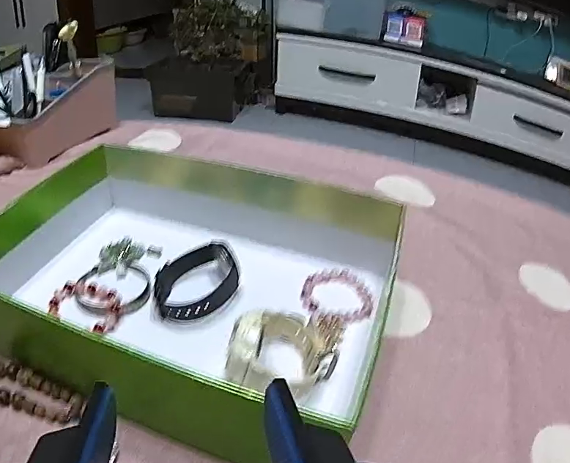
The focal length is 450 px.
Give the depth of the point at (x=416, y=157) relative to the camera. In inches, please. 68.7 in
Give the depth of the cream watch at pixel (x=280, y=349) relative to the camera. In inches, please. 11.8 in
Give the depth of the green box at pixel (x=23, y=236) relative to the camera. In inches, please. 12.4 in
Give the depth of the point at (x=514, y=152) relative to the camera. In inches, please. 69.6 in
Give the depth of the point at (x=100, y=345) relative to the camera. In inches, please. 7.9 in
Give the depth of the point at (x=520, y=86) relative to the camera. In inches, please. 62.4 in
